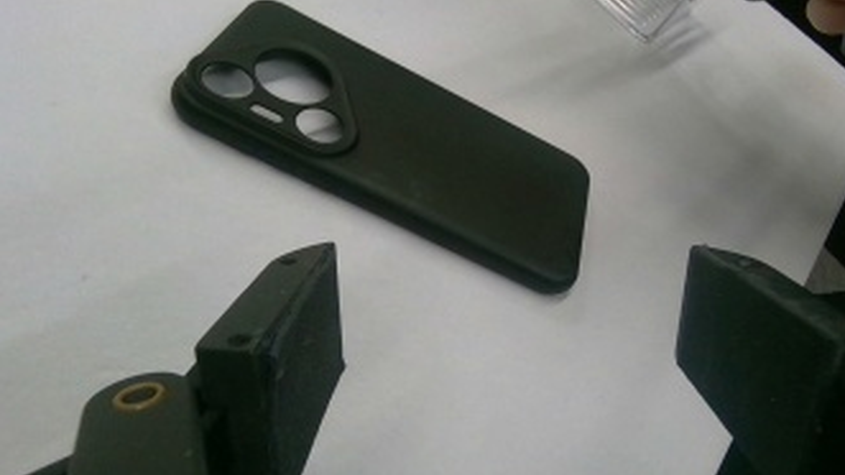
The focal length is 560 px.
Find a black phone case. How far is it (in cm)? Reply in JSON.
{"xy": [430, 162], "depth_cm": 21.9}
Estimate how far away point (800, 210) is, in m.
0.340
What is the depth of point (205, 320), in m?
0.164
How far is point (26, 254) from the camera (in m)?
0.153
